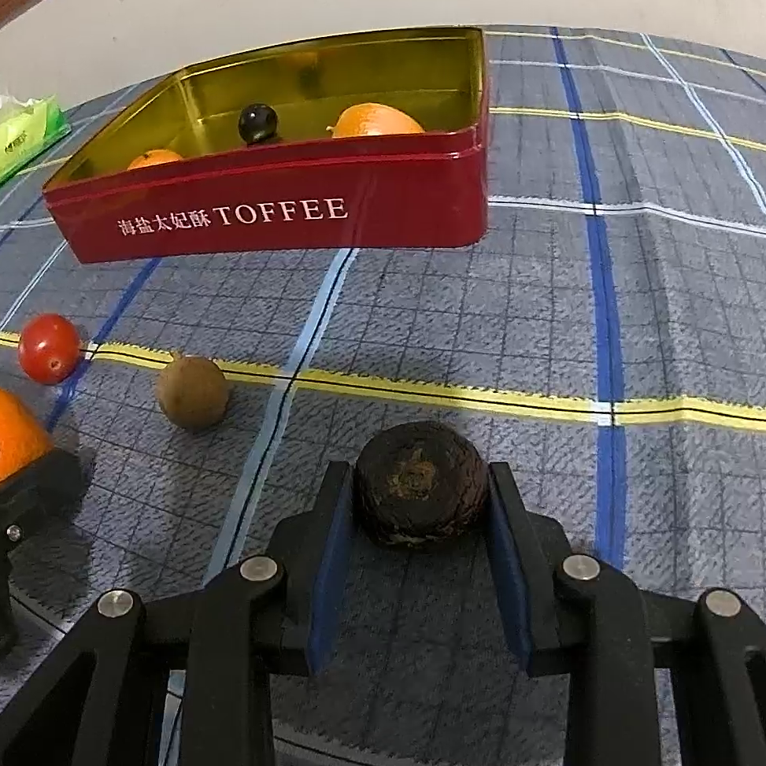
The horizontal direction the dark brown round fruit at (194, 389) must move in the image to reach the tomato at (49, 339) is left.
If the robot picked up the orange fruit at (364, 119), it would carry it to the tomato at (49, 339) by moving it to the left in the frame.
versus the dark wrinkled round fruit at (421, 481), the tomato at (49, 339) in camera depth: farther
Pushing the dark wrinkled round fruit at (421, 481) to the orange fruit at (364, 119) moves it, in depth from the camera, farther
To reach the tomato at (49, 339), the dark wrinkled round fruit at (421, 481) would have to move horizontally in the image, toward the left.
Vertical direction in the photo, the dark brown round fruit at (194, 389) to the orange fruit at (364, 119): up.
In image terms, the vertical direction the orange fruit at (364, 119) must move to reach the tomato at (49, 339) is down.
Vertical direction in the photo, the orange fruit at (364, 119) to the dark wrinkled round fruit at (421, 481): down.
